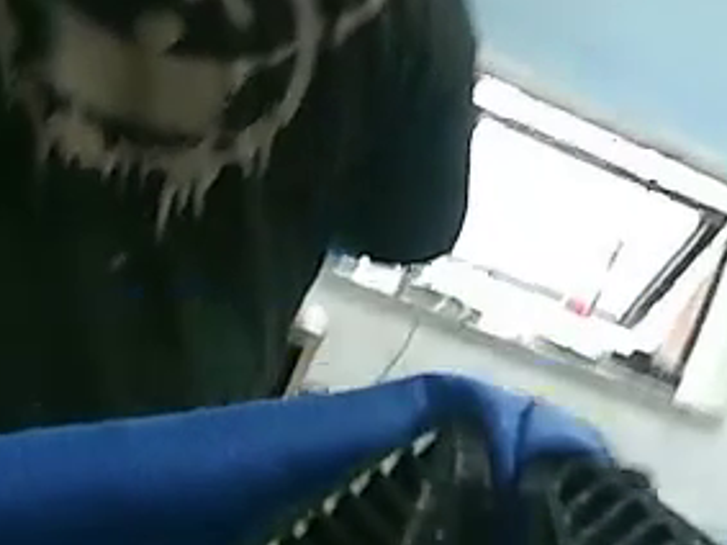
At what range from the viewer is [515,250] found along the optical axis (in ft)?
7.59

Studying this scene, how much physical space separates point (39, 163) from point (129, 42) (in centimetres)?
10.1

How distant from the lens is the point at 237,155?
802 millimetres

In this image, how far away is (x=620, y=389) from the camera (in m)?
2.49

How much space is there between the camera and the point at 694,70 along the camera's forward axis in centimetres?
246.1

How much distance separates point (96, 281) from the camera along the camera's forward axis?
0.82 meters

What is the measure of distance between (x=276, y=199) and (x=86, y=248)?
0.13 metres

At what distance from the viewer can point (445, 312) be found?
2.42 metres

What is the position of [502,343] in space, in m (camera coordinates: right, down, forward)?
(0.292, 0.151, 2.449)

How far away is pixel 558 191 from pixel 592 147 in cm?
11.4

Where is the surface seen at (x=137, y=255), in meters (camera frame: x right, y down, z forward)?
(-0.150, -0.011, 0.823)

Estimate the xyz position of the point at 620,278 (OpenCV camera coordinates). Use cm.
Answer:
(52.5, 1.3, 233.9)

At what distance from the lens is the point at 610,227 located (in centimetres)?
233.3

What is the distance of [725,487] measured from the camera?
8.365 ft

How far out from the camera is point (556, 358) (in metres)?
2.47
